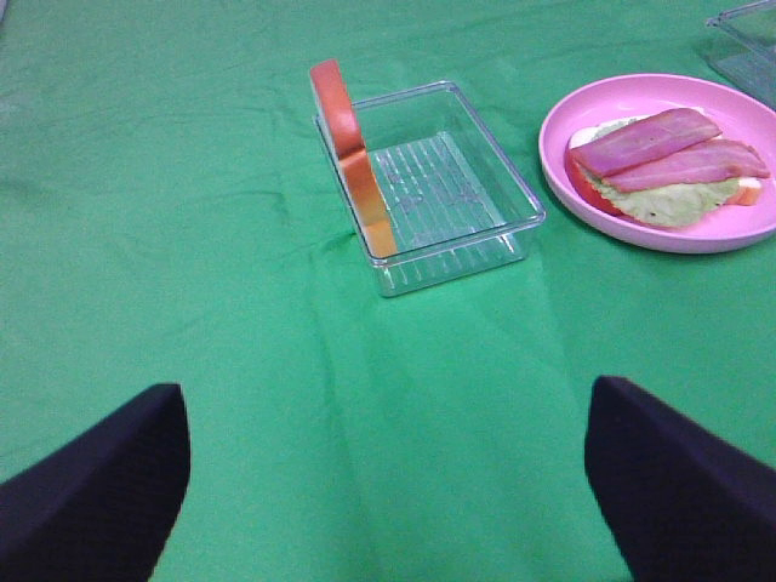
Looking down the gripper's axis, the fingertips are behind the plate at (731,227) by 34.0 cm.
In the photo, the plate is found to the right of the gripper.
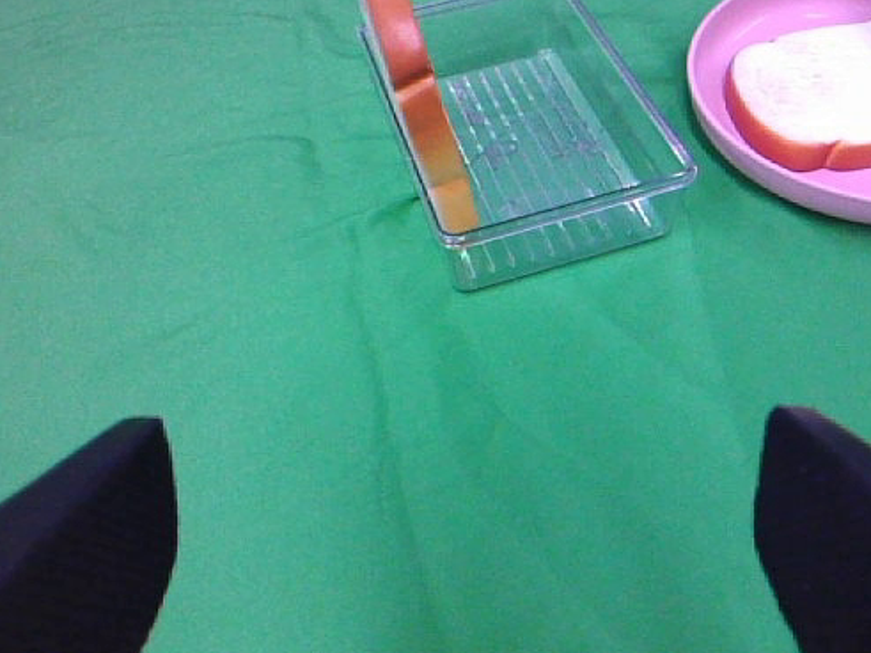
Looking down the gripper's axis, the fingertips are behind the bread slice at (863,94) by 38.6 cm.
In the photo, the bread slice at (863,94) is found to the right of the gripper.
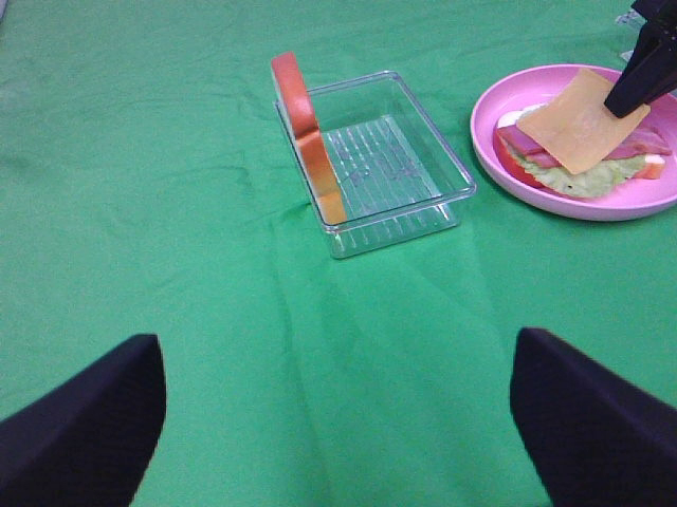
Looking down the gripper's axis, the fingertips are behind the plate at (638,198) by 34.0 cm.
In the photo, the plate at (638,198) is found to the right of the gripper.
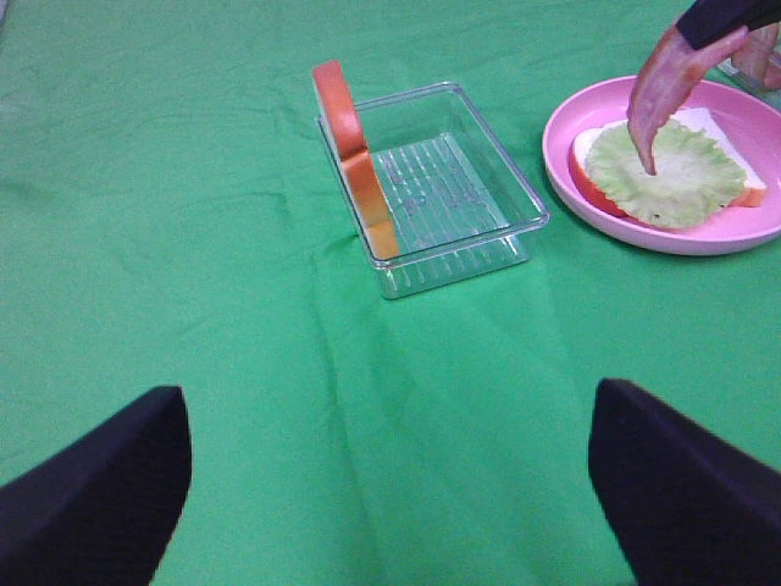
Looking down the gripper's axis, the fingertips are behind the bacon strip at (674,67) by 30.2 cm.
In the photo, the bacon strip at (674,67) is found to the right of the gripper.
